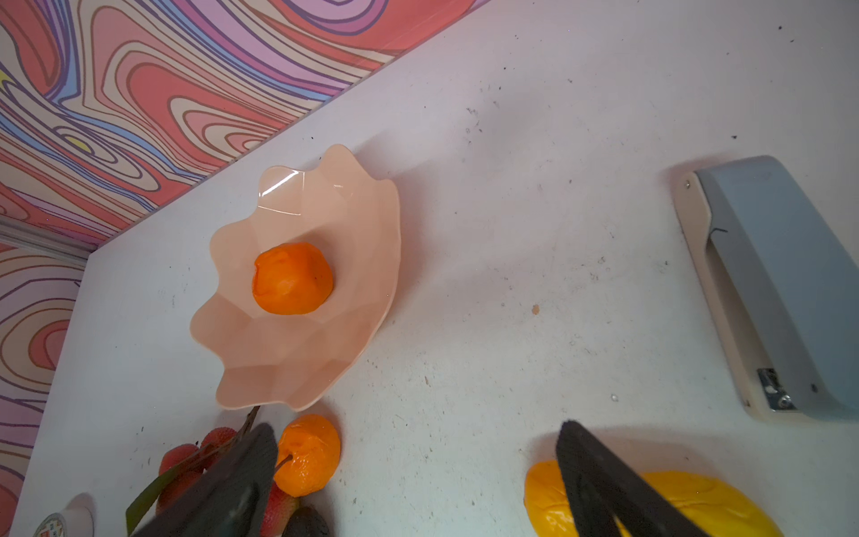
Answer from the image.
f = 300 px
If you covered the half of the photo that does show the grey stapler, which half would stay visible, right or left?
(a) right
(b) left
b
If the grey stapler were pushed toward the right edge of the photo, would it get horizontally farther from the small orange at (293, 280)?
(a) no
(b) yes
b
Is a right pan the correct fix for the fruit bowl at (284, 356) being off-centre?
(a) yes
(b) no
b
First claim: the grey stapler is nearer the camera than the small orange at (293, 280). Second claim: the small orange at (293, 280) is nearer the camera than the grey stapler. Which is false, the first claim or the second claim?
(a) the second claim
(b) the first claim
a
